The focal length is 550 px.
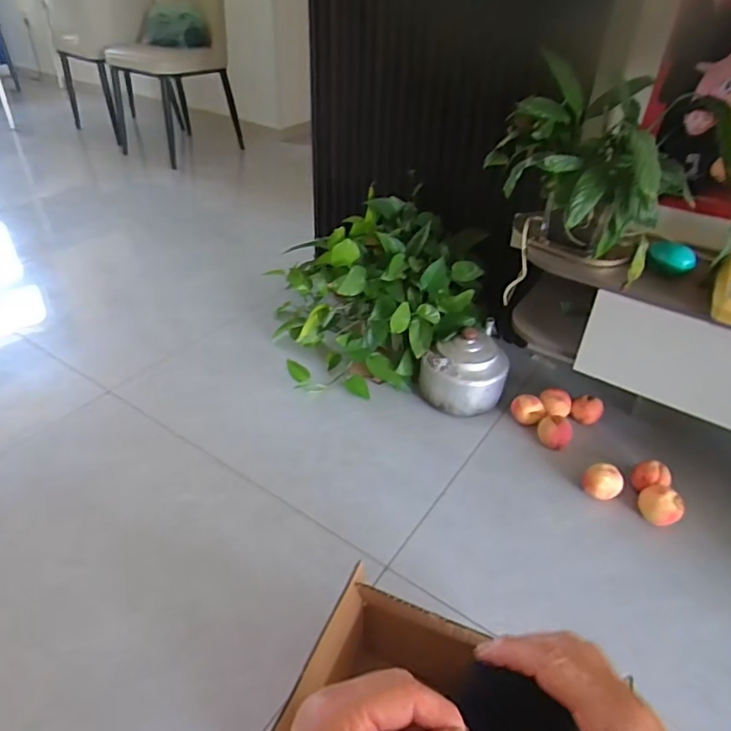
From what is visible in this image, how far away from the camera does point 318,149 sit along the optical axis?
5.186 ft

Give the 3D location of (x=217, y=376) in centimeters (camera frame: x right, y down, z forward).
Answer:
(-37.2, 2.6, 138.4)

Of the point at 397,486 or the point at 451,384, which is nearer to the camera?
the point at 397,486

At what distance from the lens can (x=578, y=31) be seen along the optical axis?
110.0 cm

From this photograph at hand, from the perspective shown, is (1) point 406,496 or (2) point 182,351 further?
(2) point 182,351

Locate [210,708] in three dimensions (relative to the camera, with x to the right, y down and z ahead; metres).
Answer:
(-0.224, 0.496, 0.797)

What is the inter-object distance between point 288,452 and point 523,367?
0.673 meters

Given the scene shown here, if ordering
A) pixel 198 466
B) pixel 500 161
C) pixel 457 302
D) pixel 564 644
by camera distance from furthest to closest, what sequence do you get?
pixel 457 302, pixel 198 466, pixel 500 161, pixel 564 644

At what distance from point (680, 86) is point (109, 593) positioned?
1.347 meters

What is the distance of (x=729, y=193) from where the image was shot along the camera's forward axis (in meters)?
1.019

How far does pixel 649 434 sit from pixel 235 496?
3.153 feet

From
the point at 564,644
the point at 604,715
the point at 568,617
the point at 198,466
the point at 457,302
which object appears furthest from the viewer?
the point at 457,302

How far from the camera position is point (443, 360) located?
123.9 centimetres

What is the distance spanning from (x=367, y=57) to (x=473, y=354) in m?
0.802

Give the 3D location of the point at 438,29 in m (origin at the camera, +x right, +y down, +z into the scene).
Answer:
(0.169, -0.779, 1.280)

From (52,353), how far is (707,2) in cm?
160.3

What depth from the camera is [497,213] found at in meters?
1.341

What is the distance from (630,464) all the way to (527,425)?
225mm

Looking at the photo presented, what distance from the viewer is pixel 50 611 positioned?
35.37 inches

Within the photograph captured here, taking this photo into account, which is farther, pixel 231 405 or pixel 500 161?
pixel 231 405

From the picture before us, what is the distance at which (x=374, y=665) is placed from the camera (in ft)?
2.683

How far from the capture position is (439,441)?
47.71 inches

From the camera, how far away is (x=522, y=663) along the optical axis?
316mm
